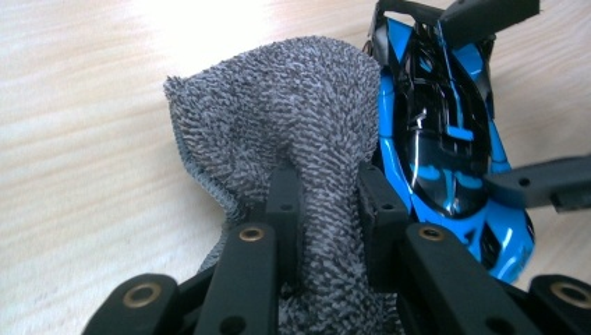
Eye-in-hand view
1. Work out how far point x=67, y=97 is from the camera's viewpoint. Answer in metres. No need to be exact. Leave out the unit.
0.14
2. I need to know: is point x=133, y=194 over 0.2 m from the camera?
nope
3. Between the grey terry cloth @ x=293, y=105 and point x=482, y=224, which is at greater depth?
point x=482, y=224
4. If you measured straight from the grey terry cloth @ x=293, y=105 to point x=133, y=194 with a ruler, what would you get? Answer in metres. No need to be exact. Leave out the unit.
0.08
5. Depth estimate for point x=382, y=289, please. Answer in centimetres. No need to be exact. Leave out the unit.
8
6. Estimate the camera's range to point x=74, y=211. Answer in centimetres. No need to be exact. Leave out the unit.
12
